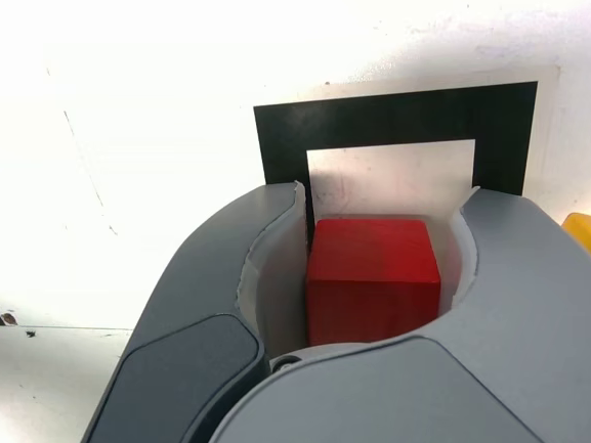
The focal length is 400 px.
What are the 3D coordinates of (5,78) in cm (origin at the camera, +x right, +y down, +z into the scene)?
(-11.6, -5.8, 16.1)

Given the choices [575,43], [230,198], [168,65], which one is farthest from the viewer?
[230,198]

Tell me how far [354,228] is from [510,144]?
63 millimetres

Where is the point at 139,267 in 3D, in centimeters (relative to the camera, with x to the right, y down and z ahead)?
(-7.6, 2.2, 19.5)

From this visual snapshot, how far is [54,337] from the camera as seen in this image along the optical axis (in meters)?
0.230

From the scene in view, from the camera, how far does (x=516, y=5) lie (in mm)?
121

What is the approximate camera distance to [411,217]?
6.24 inches

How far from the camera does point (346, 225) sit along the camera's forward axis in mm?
145

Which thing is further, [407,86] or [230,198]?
[230,198]

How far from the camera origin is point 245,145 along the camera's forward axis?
6.17 inches

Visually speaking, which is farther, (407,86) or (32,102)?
(32,102)

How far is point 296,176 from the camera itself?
159 millimetres

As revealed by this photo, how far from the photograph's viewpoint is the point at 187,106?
0.504 ft

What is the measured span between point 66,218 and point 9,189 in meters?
0.028

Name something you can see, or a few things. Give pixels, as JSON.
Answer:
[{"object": "red cube", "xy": [372, 278]}]

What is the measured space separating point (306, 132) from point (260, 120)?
0.059 ft

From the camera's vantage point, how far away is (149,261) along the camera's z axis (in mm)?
192

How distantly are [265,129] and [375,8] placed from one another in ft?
0.183
